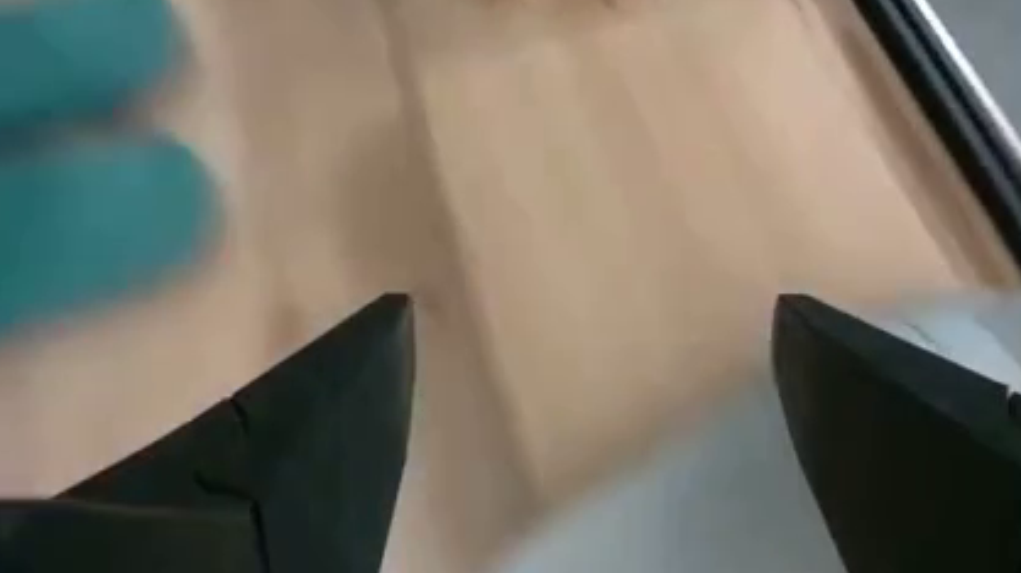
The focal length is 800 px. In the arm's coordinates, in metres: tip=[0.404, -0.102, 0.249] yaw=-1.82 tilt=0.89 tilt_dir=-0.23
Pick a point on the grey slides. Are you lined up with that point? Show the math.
Grey slides: at (730, 535)
Spot straight below the gripper: (586, 518)
Offset right in the picture ≈ 0.048 m
Offset up in the picture ≈ -0.005 m
Picture right, in the arm's axes = (cos(yaw), sin(yaw)) = (cos(-1.82), sin(-1.82)) = (-0.247, -0.969)
Picture up, in the arm's axes = (-sin(yaw), cos(yaw)) = (0.969, -0.247)
Move = offset right · picture right + offset up · picture up = 0.048 · (-0.247, -0.969) + (-0.005) · (0.969, -0.247) = (-0.017, -0.045) m
Target = tip + move = (0.404, -0.102) + (-0.017, -0.045) = (0.387, -0.147) m
Distance to move = √((-0.017)² + (-0.045)²) = 0.048 m
Lined up (within 0.02 m)? 0.048 ≥ 0.02, so no
